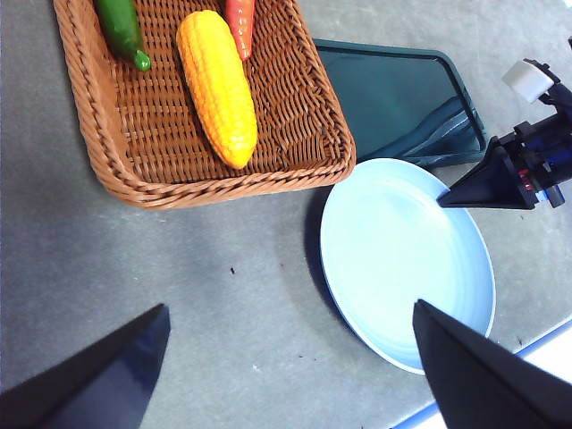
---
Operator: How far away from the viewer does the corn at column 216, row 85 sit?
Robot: About 30.6 cm
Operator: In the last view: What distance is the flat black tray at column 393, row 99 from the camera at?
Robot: About 48.7 cm
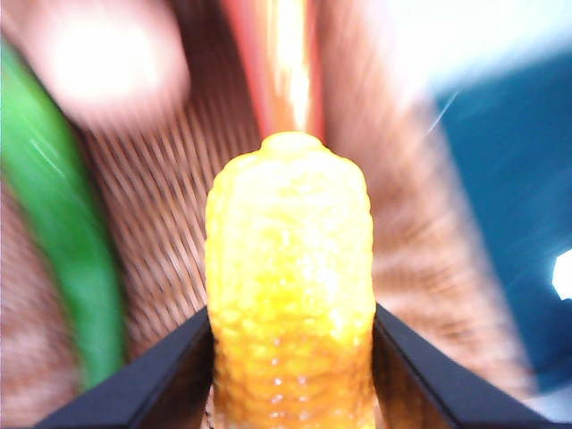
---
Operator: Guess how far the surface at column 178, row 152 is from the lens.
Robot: About 20.5 cm
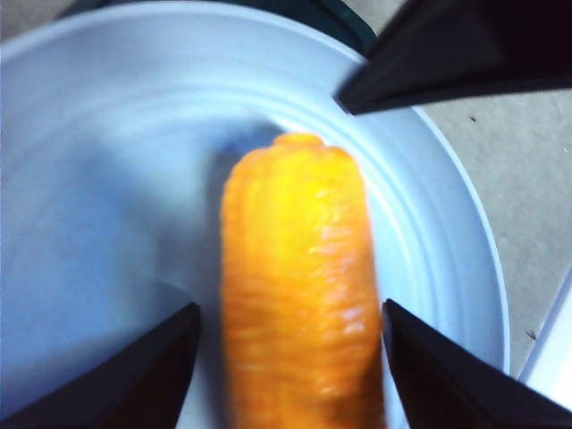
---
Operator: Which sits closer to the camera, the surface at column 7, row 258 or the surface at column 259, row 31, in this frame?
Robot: The surface at column 7, row 258
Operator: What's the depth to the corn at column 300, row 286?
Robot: About 10.2 cm
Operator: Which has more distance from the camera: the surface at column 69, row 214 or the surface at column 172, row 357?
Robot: The surface at column 69, row 214
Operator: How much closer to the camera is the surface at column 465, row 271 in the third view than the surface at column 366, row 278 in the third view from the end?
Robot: 18.7 cm
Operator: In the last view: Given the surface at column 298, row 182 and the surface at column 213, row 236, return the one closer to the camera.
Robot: The surface at column 298, row 182
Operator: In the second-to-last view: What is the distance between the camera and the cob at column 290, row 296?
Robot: About 8.6 cm
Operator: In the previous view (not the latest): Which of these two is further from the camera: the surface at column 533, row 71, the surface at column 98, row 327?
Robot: The surface at column 533, row 71
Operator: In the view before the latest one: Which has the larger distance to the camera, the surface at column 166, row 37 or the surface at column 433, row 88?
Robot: The surface at column 433, row 88
